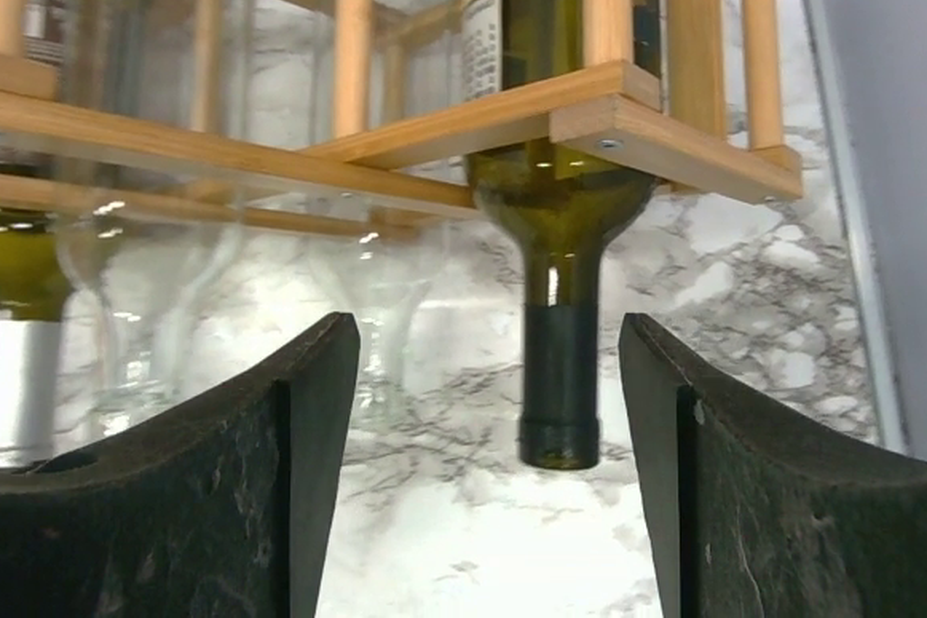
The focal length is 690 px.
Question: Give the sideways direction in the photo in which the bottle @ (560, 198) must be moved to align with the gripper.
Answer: left

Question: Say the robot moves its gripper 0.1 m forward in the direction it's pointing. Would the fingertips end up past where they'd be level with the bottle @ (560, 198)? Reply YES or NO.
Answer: YES

